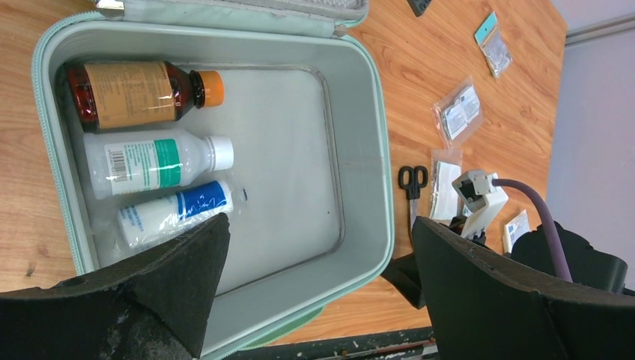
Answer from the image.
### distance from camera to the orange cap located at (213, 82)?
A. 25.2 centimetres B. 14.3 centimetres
A

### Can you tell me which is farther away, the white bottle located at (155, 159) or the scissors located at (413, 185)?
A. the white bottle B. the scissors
B

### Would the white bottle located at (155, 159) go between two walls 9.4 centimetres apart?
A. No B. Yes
B

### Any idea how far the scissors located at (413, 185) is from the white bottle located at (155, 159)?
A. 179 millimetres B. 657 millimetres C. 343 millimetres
C

